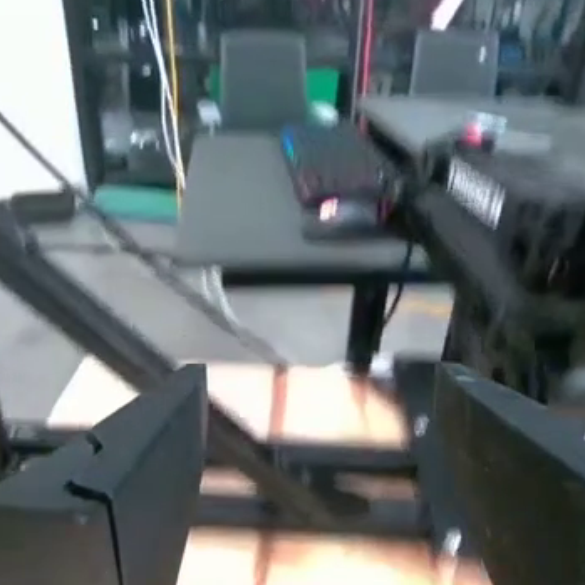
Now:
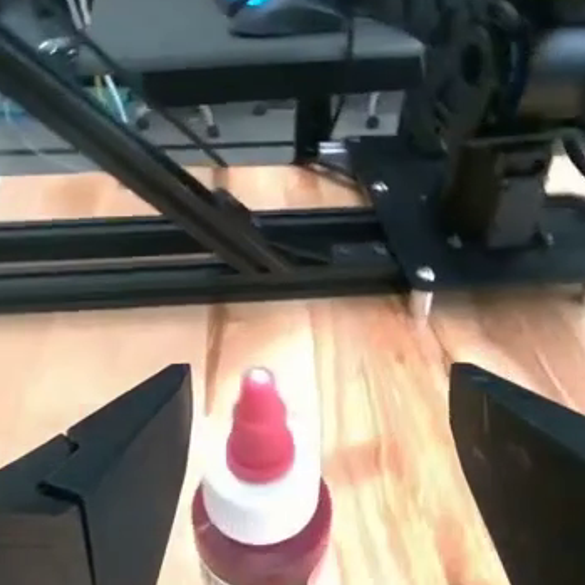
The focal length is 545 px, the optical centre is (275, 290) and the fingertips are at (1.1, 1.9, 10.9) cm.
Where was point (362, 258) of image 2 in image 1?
[396, 513]
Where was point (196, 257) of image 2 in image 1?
[245, 492]
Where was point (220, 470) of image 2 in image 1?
out of view
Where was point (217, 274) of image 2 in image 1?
[263, 512]
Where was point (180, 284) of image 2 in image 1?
[230, 519]
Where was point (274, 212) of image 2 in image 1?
[319, 444]
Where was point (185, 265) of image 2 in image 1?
[235, 500]
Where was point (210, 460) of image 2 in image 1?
out of view
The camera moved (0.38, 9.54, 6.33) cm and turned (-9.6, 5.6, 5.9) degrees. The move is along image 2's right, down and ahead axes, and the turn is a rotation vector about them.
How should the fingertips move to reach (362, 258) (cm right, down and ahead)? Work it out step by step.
In image 1: (396, 513)
Lens distortion: small
With the camera's turn undone = (396, 513) rotated by (9.6, -5.6, -5.9) degrees = (353, 400)
Parallax in y = 400 - 258 = 142 px
Pixels from centre = 400 - 290 = 110 px
Depth = (focal length * move down - pixels from centre * move ahead) / parallax = (545 * 9.54 - 110 * 6.33) / 142 = (5199.3 - 696.3) / 142 = 4503 / 142 = 31.7 cm
Right of the camera = (x - centre x) * depth / focal length = (362 - 275) * 31.7 / 545 = 5.1 cm
Down from the camera = (y - centre y) * depth / focal length = (258 - 290) * 31.7 / 545 = -1.9 cm
From the fingertips = (right, down, depth) - fingertips = (5.1, -1.9, 31.7) - (1.1, 1.9, 10.9) = (4.0, -3.8, 20.8) cm
Would closing now pinch that exact spot? no
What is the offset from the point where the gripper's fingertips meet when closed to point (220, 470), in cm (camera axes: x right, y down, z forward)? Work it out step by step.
In image 1: out of view, so can't triangulate
Depth ≈ 11.7 cm
Right of the camera = (x - centre x) * depth / focal length = (220 - 275) * 11.7 / 545 = -1.2 cm
Down from the camera = (y - centre y) * depth / focal length = (470 - 290) * 11.7 / 545 = 3.9 cm
From the fingertips = (right, down, depth) - fingertips = (-1.2, 3.9, 11.7) - (1.1, 1.9, 10.9) = (-2.3, 2.0, 0.8) cm
Would closing now pinch that exact spot? no
